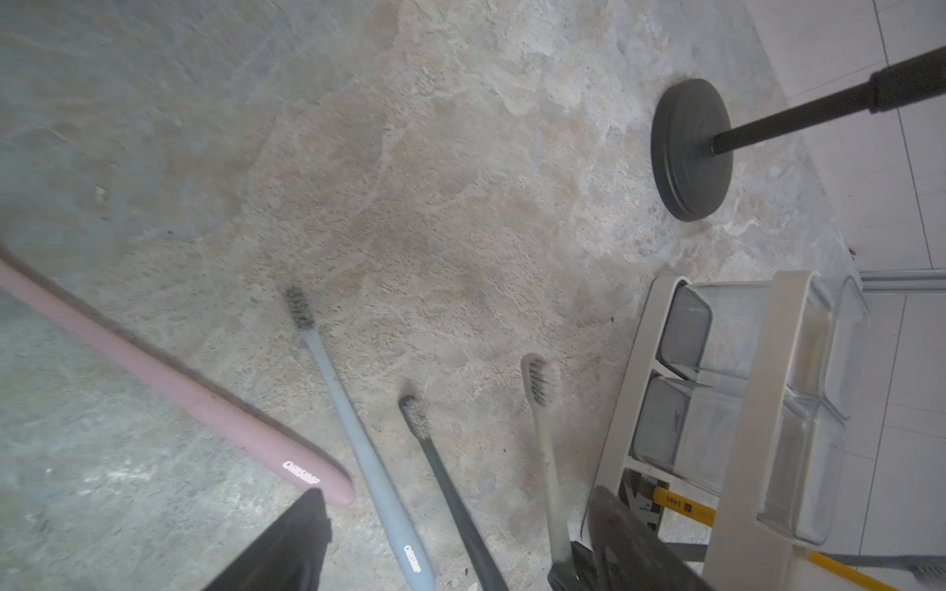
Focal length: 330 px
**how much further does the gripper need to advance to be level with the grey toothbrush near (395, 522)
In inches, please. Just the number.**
1.9

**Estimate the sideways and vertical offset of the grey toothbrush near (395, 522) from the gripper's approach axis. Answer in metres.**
left by 0.035; down by 0.089

